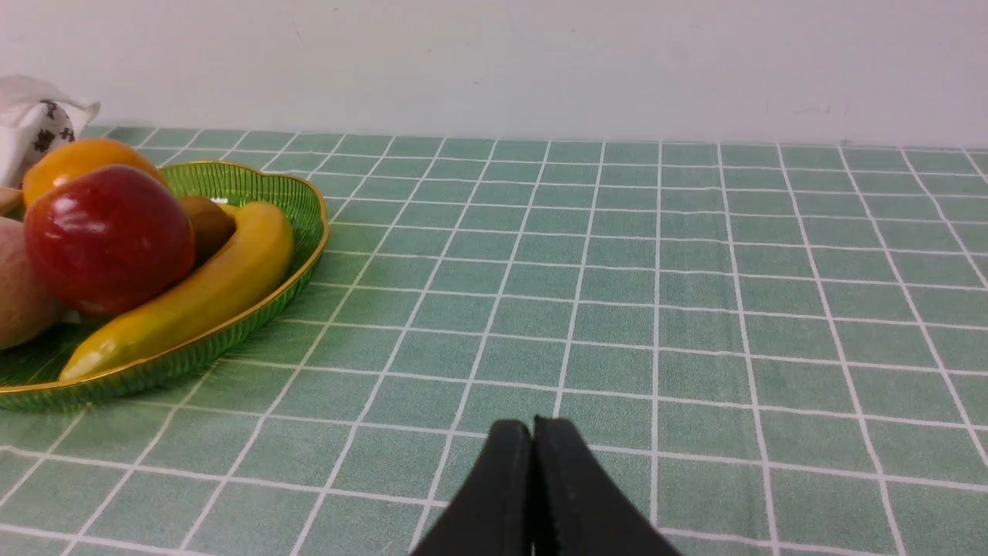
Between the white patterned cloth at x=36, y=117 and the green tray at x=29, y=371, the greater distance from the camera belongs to the white patterned cloth.
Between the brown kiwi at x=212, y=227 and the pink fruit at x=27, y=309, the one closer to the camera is the pink fruit.
